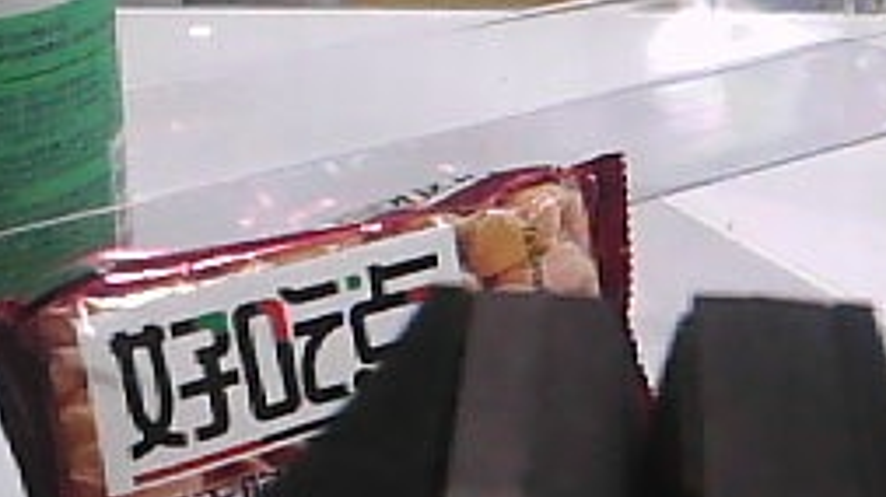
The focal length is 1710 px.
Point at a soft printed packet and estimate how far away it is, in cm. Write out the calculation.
Location: (162, 383)
Opposite edges: (22, 474), (624, 226)
Size in the image = √((624 - 22)² + (474 - 226)²) = 651 px
Physical size ≈ 13.7 cm
Depth = focal length × physical size / size in the image = 1710 × 13.7 / 651 = 36.0 cm
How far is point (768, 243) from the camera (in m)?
0.660
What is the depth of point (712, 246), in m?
0.655
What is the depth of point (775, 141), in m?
0.475
